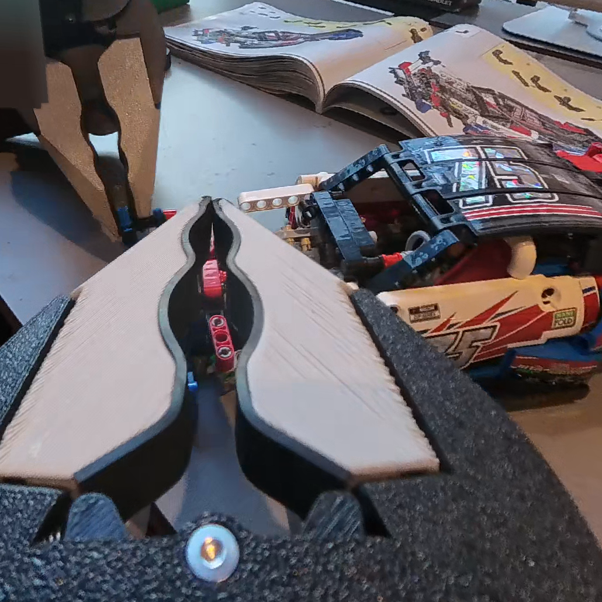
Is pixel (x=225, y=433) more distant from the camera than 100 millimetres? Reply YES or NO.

YES.

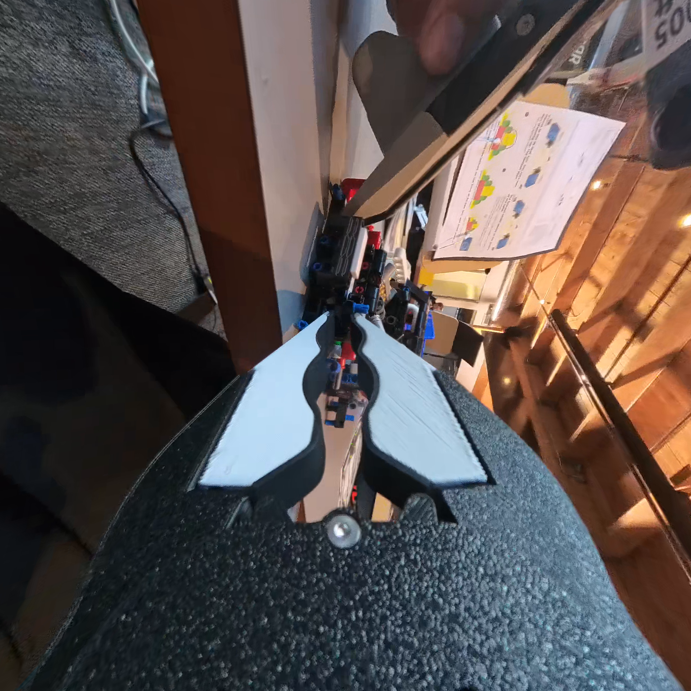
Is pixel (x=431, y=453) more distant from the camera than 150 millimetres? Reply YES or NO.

NO.

